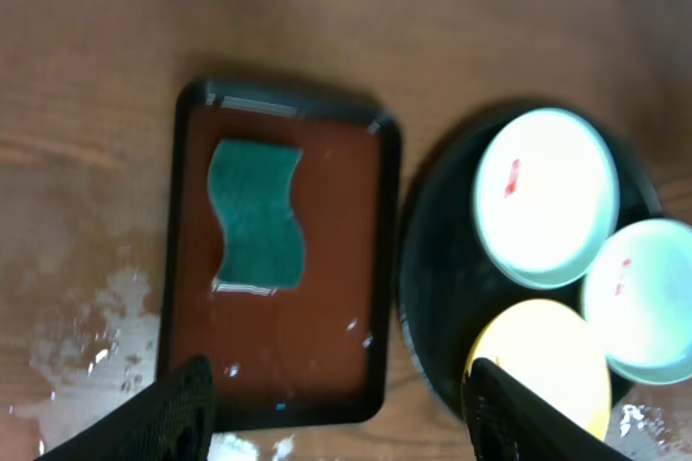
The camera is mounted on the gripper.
| jaw tip to the green sponge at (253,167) distance (cm) | 26.1 |
| jaw tips to the black tray at (455,293) forward along the tool axis (cm) | 28.5 |
| the black tray at (455,293) sideways distance from gripper (cm; count right as positive) | 11.8 |
